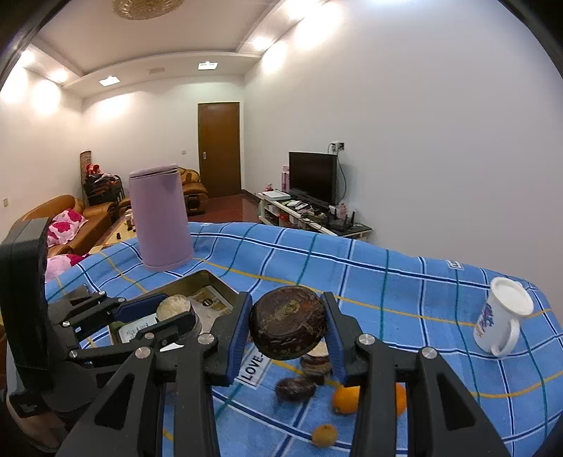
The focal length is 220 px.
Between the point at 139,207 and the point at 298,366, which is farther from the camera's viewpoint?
the point at 139,207

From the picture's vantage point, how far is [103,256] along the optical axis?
416 mm

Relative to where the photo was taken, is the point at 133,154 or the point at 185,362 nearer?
the point at 185,362

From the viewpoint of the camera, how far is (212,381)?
0.062 m

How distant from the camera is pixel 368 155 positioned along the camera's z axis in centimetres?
149.9

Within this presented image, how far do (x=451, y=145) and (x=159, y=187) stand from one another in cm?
140.0

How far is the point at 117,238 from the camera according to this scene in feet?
4.575

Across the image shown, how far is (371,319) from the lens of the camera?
1.018ft

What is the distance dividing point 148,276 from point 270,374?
0.350 meters

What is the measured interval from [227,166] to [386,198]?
11.846 ft

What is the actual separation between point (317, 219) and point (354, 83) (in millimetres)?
1242

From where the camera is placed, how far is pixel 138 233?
415 mm

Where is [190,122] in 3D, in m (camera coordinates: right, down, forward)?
(-1.871, -2.389, 3.547)

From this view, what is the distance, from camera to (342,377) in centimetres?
6.3

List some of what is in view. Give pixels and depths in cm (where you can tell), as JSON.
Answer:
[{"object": "tin", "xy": [208, 281], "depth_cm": 37.3}, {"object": "white mug", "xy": [503, 323]}, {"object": "dark brown round fruit", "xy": [289, 323], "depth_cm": 9.5}]

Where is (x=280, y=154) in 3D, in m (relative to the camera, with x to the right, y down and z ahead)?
(-0.045, -1.190, 2.774)

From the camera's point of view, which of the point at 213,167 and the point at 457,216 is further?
the point at 213,167

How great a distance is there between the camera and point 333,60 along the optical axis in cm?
147.5
